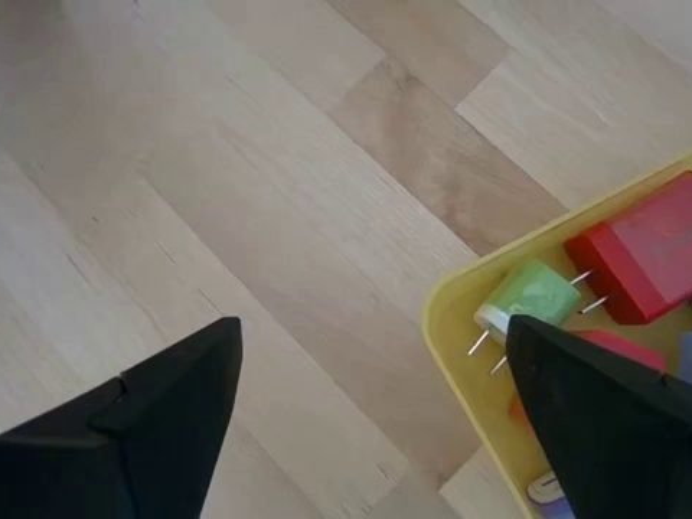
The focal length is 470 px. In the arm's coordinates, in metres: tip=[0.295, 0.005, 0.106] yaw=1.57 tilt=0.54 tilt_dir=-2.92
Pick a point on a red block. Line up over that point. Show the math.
Red block: pixel (663, 244)
Spot straight below the gripper: (392, 339)
Offset right in the image ~ 0.113 m
Offset up in the image ~ 0.040 m
Image right, in the arm's axes = (cos(yaw), sin(yaw)) = (cos(1.57), sin(1.57)) = (0.001, 1.000)
Image up, in the arm's axes = (-sin(yaw), cos(yaw)) = (-1.000, 0.001)
Move = offset right * image right + offset up * image up = 0.113 * (0.001, 1.000) + 0.040 * (-1.000, 0.001) = (-0.040, 0.113) m
New position = tip + move = (0.295, 0.005) + (-0.040, 0.113) = (0.255, 0.118) m
Distance to move = sqrt((-0.040)**2 + 0.113**2) = 0.120 m
Lined up before moving (within 0.02 m)? 0.120 >= 0.02, so no
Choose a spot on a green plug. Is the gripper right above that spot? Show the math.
Green plug: pixel (534, 294)
Spot straight below the gripper: (392, 339)
Offset right in the image ~ 0.059 m
Offset up in the image ~ 0.019 m
Image right, in the arm's axes = (cos(yaw), sin(yaw)) = (cos(1.57), sin(1.57)) = (0.001, 1.000)
Image up, in the arm's axes = (-sin(yaw), cos(yaw)) = (-1.000, 0.001)
Move = offset right * image right + offset up * image up = 0.059 * (0.001, 1.000) + 0.019 * (-1.000, 0.001) = (-0.019, 0.059) m
New position = tip + move = (0.295, 0.005) + (-0.019, 0.059) = (0.276, 0.064) m
Distance to move = sqrt((-0.019)**2 + 0.059**2) = 0.062 m
Lined up (within 0.02 m)? 0.062 >= 0.02, so no
